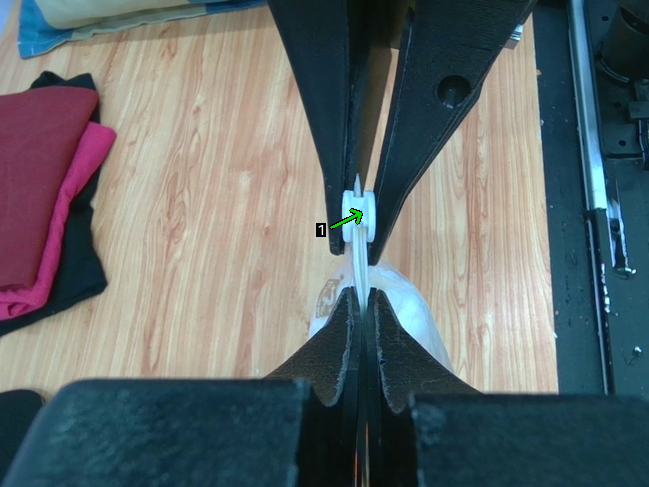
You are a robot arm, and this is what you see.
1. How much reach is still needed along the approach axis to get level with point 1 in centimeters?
approx. 1.3 centimeters
